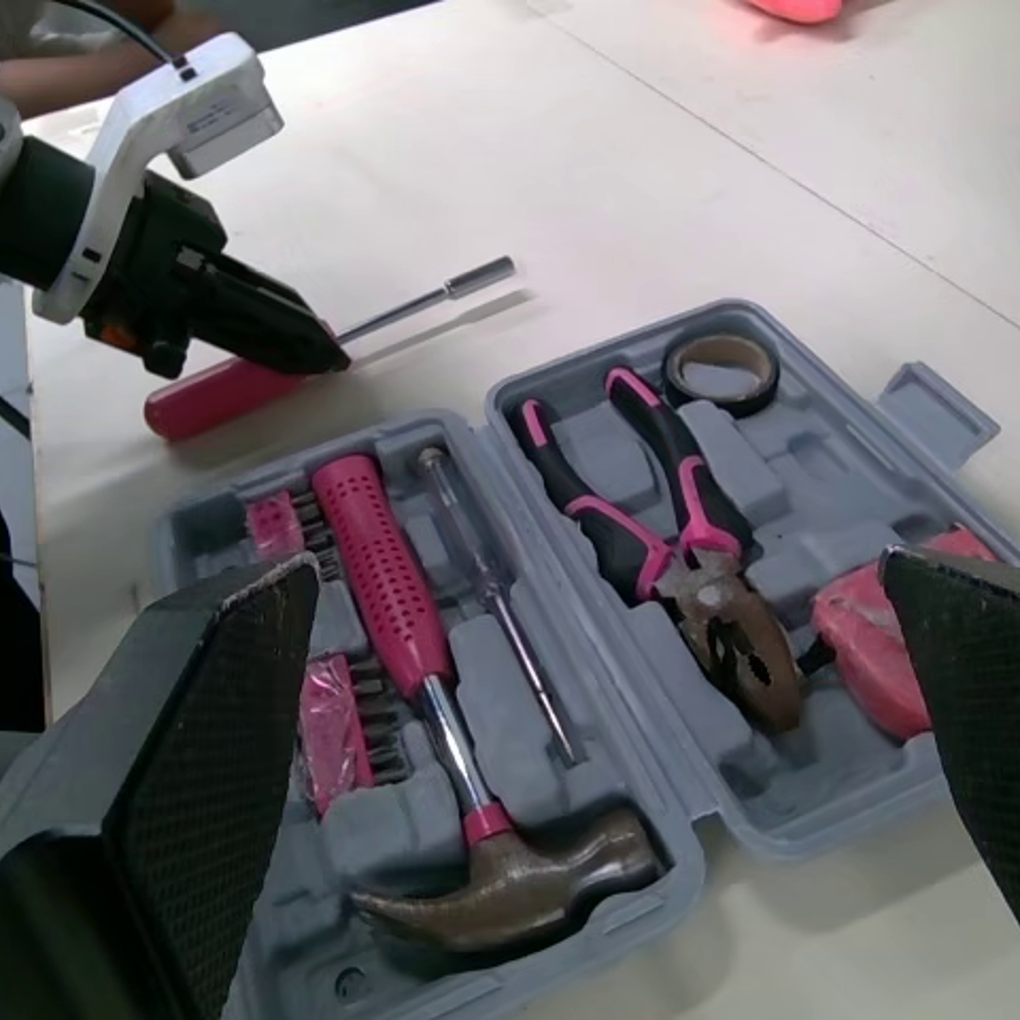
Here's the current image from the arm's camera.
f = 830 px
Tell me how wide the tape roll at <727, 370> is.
4.3 cm
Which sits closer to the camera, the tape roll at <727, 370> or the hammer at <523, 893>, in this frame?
the hammer
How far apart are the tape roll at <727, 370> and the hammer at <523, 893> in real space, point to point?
21.0 cm
